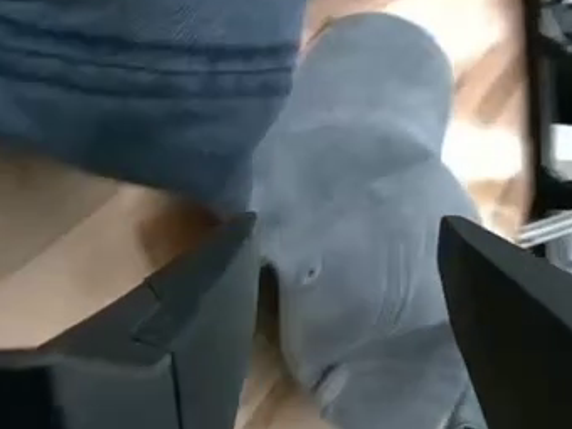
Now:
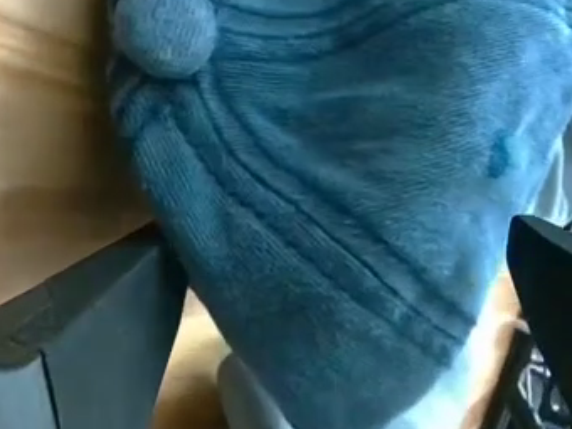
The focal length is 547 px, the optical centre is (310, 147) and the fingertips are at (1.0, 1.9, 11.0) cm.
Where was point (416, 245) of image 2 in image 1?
[169, 30]
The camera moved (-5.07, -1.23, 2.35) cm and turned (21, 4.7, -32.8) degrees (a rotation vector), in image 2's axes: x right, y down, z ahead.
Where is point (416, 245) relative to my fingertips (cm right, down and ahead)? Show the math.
Match in image 1: (169, 30)
Lens distortion: small
Without the rotation = (169, 30) rotated by (-21, -4.7, 32.8) degrees = (158, 152)
Disparity in x = 158 - 416 = -258 px
Pixels from centre = 158 - 310 = -152 px
Depth = (focal length * move right - pixels from centre * move ahead) / disparity = (547 * (-5.07) - (-152) * 2.35) / (-258) = (-2773.29 - (-357.2)) / (-258) = -2416.09 / (-258) = 9.4 cm
Right of the camera = (x - centre x) * depth / focal length = (416 - 310) * 9.4 / 547 = 1.8 cm
Down from the camera = (y - centre y) * depth / focal length = (245 - 147) * 9.4 / 547 = 1.7 cm
Offset = (right, down, depth) - fingertips = (1.8, 1.7, 9.4) - (1.0, 1.9, 11.0) = (0.8, -0.2, -1.6) cm
Between the fingers? yes
